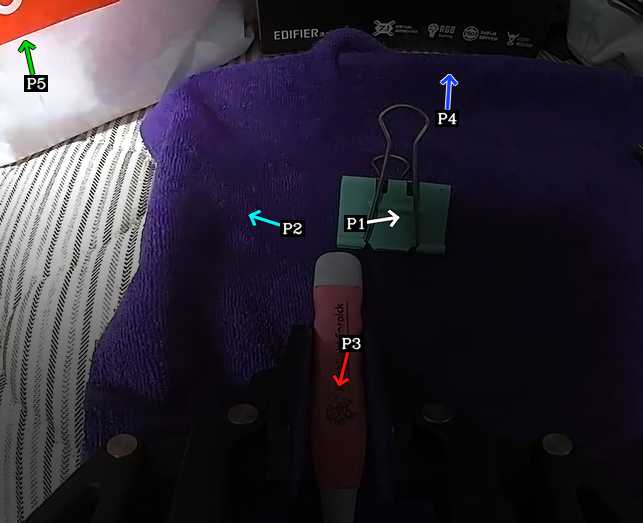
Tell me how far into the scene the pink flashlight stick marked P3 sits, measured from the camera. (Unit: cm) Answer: around 11.0 cm
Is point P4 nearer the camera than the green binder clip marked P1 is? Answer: no
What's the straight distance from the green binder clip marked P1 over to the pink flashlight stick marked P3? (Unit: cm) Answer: around 6.5 cm
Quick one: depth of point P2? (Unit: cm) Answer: around 15.1 cm
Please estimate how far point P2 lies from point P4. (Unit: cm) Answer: around 11.9 cm
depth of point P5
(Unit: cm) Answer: around 11.7 cm
